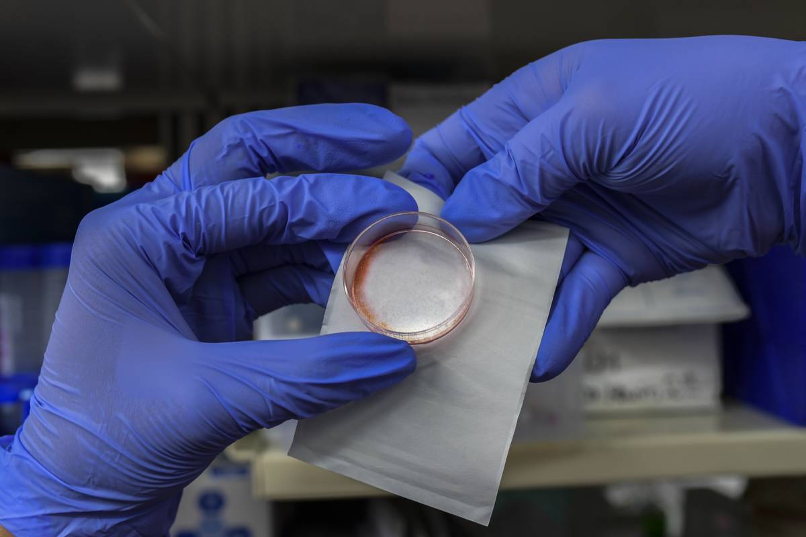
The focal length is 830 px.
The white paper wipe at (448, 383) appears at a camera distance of 9.7 inches.
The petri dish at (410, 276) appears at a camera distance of 9.8 inches.
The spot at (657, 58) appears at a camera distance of 9.7 inches.
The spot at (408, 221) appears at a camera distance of 10.0 inches.
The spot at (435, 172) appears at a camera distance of 11.1 inches.
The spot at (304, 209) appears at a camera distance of 10.0 inches.
